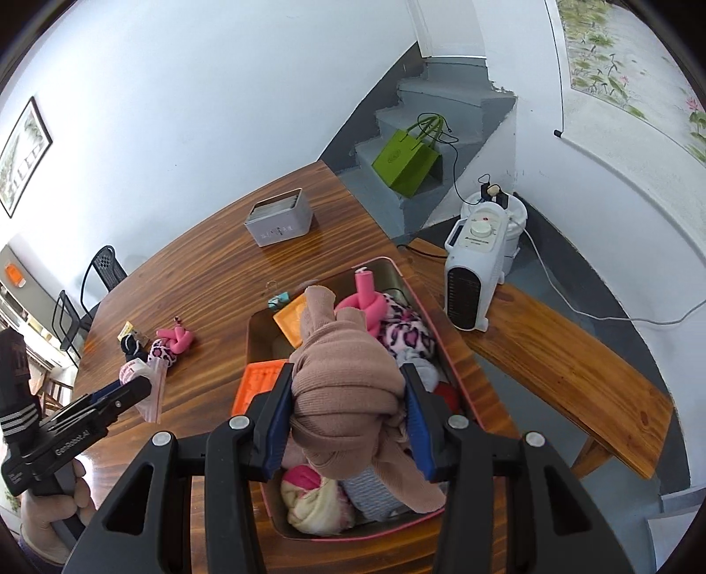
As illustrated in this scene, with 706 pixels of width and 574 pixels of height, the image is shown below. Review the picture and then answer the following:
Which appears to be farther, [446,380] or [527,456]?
[446,380]

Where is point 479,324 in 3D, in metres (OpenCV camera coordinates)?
(0.297, 0.053, 0.554)

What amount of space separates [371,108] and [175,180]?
4.886 ft

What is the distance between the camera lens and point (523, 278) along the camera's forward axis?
3.535 feet

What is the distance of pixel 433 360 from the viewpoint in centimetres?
23.1

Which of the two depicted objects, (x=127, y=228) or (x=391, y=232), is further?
(x=127, y=228)

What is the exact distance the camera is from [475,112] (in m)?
0.858

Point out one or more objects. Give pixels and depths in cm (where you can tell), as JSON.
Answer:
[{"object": "knotted beige cloth", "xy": [344, 380], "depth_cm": 9.4}, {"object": "container", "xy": [398, 280]}]

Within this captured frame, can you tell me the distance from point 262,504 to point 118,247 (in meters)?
2.562

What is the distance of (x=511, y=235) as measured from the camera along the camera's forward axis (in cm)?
93.6

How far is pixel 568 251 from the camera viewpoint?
87.3 centimetres

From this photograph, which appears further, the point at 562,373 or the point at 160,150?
the point at 160,150

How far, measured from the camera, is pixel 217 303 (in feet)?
1.421

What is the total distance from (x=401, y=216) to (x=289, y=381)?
1.197m

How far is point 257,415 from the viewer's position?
8.1cm

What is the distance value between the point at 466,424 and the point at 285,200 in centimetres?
47.4

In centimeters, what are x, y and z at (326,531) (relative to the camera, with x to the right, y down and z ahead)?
(-1.5, 17.3, 14.8)

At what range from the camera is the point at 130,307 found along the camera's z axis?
1.889 ft
